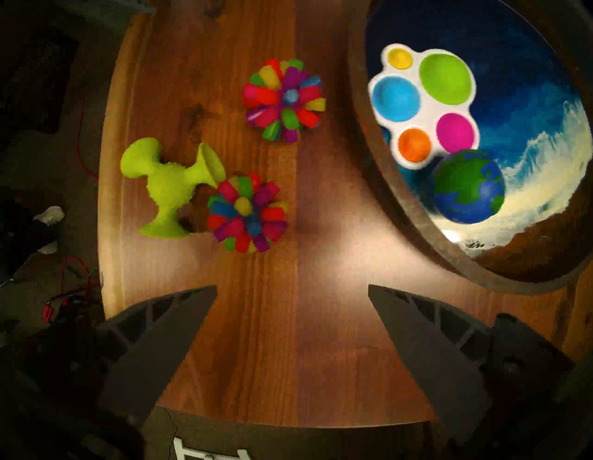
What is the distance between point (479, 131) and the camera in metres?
0.205

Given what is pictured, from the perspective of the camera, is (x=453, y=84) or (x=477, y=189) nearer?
(x=477, y=189)

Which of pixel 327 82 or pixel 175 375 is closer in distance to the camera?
pixel 327 82

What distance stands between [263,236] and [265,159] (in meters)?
0.093

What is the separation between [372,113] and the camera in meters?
0.180

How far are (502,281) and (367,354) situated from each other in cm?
15.9

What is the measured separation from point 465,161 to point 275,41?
0.235 m

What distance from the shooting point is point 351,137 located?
22.6 cm

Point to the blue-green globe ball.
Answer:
[466, 186]

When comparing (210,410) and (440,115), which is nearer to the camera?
(440,115)

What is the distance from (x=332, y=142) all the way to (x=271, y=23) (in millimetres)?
166

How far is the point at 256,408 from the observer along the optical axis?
10.17 inches

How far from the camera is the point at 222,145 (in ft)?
0.802

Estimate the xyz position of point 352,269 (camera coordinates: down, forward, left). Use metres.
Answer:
(0.045, 0.239, -0.064)

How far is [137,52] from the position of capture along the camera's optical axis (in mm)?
246

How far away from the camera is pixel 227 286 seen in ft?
0.828

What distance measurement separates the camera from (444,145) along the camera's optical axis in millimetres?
204

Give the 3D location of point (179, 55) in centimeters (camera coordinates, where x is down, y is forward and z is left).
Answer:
(-21.4, 24.2, 14.0)
